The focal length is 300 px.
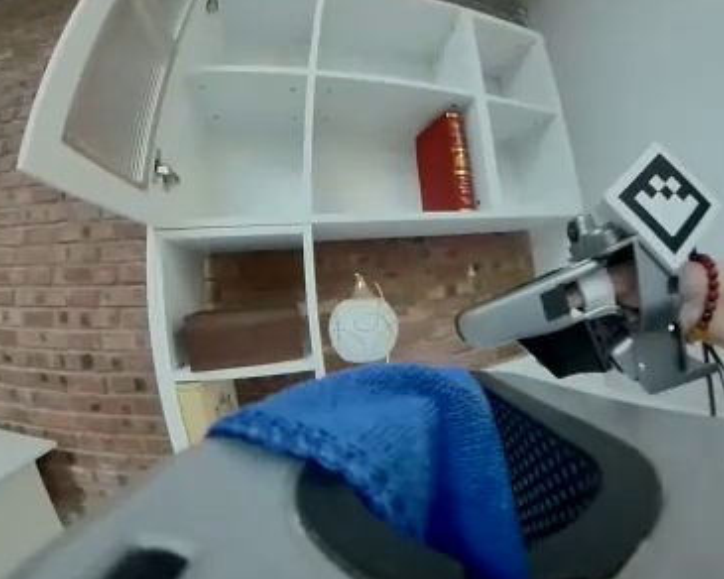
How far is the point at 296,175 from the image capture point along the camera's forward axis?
31.13 inches

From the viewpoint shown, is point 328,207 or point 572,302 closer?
point 572,302

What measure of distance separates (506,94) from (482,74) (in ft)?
0.389

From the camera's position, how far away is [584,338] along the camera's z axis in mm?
171

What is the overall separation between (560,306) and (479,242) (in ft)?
2.745

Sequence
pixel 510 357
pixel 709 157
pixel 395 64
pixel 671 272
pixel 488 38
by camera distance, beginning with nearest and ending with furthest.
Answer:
pixel 671 272, pixel 709 157, pixel 488 38, pixel 395 64, pixel 510 357

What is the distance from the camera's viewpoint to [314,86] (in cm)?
58.8

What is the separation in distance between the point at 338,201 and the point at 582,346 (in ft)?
2.325

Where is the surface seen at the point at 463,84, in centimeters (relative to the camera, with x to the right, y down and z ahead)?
(24.5, -55.2, 65.2)

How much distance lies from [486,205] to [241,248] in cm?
60.1

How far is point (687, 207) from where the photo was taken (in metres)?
0.106

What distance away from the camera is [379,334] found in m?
0.568

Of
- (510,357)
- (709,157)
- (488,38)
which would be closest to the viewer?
(709,157)

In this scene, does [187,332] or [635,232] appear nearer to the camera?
[635,232]

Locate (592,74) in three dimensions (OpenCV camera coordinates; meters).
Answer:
(0.843, -0.824, 0.728)

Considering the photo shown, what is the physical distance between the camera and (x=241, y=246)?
70.6 centimetres

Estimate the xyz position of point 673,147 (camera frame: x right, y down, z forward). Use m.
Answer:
(0.924, -0.408, 0.518)

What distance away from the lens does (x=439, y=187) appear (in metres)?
0.712

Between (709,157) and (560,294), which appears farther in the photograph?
(709,157)

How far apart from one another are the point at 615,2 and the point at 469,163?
96.5cm

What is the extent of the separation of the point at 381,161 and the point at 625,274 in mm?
758

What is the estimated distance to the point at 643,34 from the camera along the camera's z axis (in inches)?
18.44

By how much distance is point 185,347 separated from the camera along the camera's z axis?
0.546 meters
